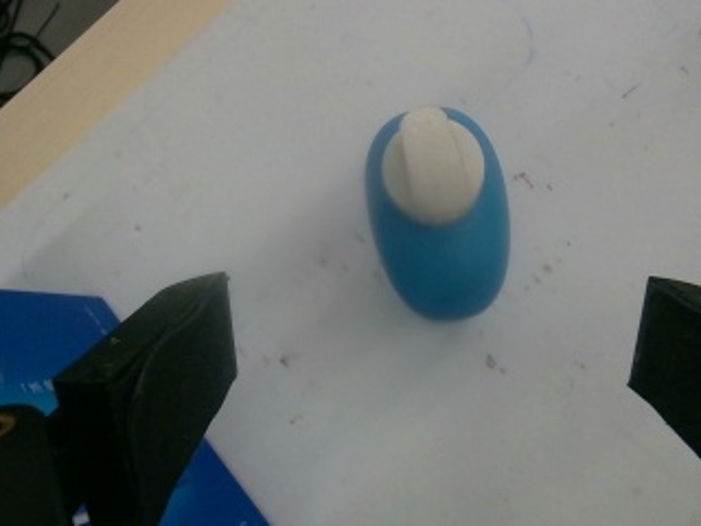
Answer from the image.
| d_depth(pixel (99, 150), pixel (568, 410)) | 8.7 cm |
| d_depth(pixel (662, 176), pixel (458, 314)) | 12.8 cm |
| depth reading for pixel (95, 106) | 41.4 cm |
